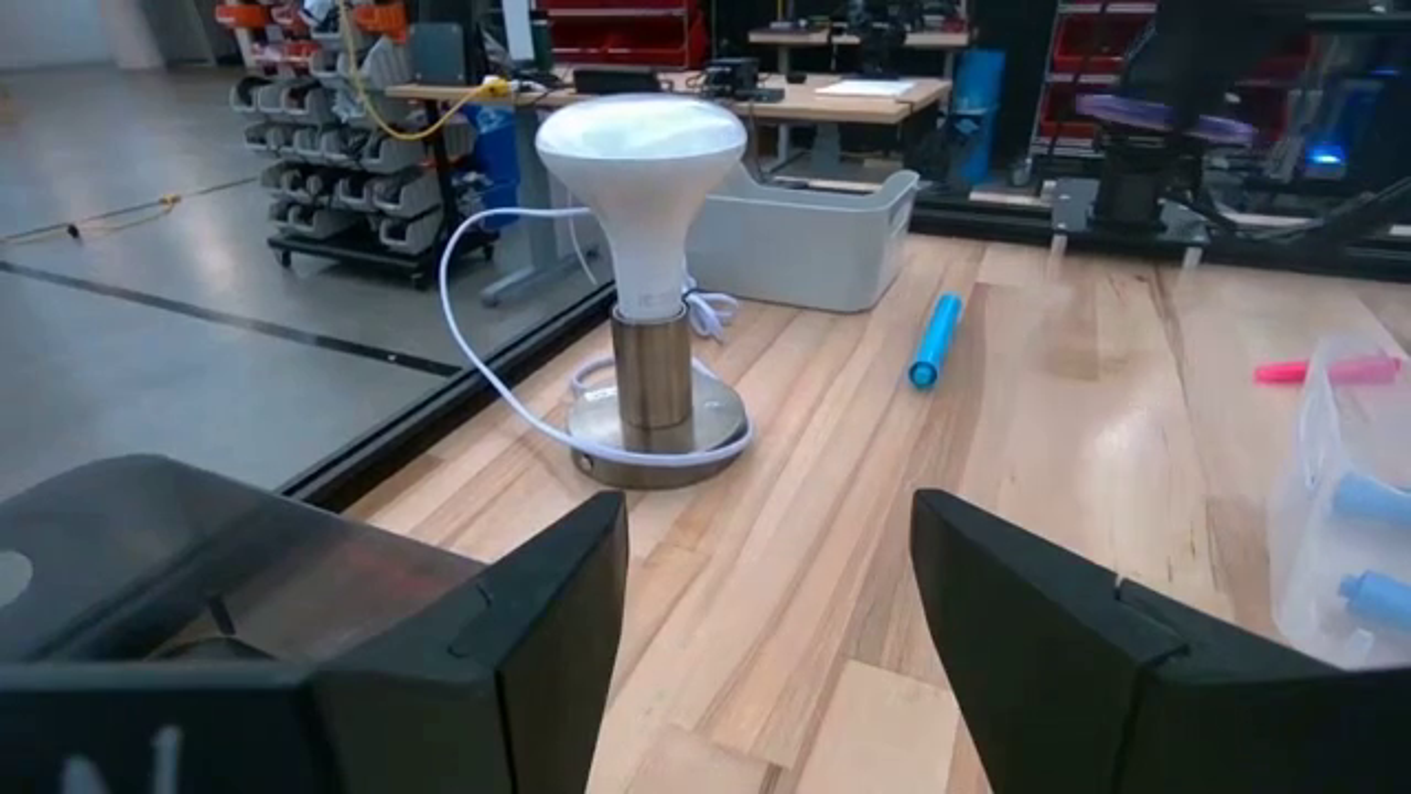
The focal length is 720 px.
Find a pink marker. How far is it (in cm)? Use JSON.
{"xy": [1359, 371], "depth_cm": 45.3}
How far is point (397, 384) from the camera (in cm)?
231.6
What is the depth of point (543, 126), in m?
0.31
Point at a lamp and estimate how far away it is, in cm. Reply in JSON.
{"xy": [640, 153], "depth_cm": 29.2}
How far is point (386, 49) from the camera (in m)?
2.64
